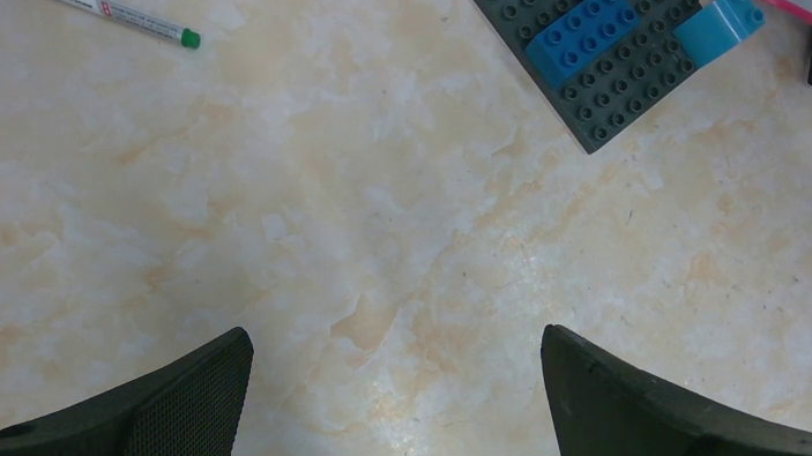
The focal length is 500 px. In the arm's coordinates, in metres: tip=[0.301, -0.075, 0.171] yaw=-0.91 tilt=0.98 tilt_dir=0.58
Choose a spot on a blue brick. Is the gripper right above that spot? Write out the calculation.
Blue brick: pixel (601, 20)
Going straight down, the gripper lands at: (365, 332)
Error right in the image ≈ 0.140 m
Error up in the image ≈ 0.191 m
Image right, in the arm's axes = (cos(yaw), sin(yaw)) = (cos(-0.91), sin(-0.91)) = (0.614, -0.790)
Image up, in the arm's axes = (-sin(yaw), cos(yaw)) = (0.790, 0.614)
Move = error right × image right + error up × image up = 0.140 × (0.614, -0.790) + 0.191 × (0.790, 0.614) = (0.237, 0.007) m
Goal = tip + move = (0.301, -0.075) + (0.237, 0.007) = (0.538, -0.068) m
Length of the move = √(0.237² + 0.007²) = 0.237 m
Lined up (within 0.02 m)? 0.237 ≥ 0.02, so no
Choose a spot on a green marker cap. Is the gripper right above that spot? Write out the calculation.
Green marker cap: pixel (188, 37)
Going straight down, the gripper lands at: (365, 332)
Error right in the image ≈ -0.106 m
Error up in the image ≈ 0.170 m
Image right, in the arm's axes = (cos(yaw), sin(yaw)) = (cos(-0.91), sin(-0.91)) = (0.614, -0.790)
Image up, in the arm's axes = (-sin(yaw), cos(yaw)) = (0.790, 0.614)
Move = error right × image right + error up × image up = -0.106 × (0.614, -0.790) + 0.170 × (0.790, 0.614) = (0.069, 0.188) m
Goal = tip + move = (0.301, -0.075) + (0.069, 0.188) = (0.370, 0.113) m
Length of the move = √(0.069² + 0.188²) = 0.200 m
Lined up (within 0.02 m)? 0.200 ≥ 0.02, so no
